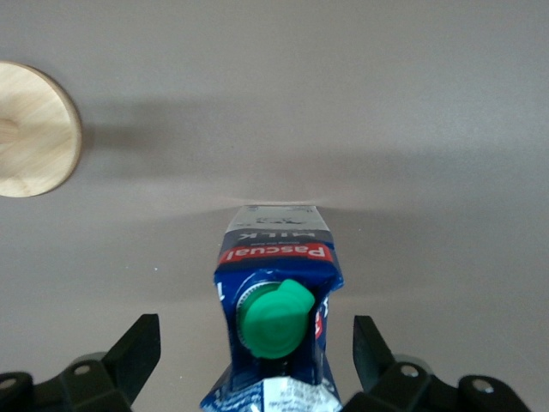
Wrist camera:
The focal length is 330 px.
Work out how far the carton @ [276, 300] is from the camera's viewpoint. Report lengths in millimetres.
144
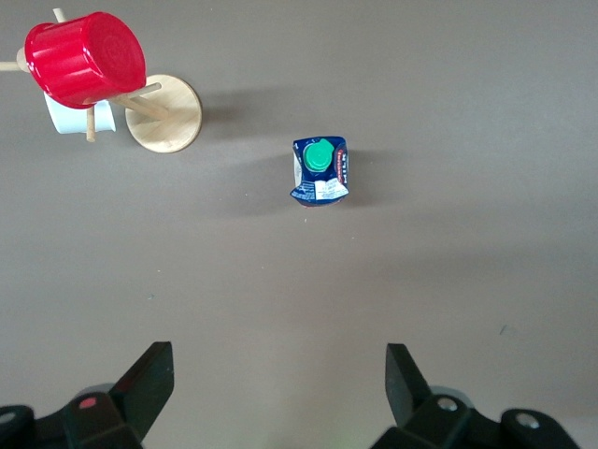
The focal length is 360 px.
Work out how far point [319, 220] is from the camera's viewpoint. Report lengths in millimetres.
612
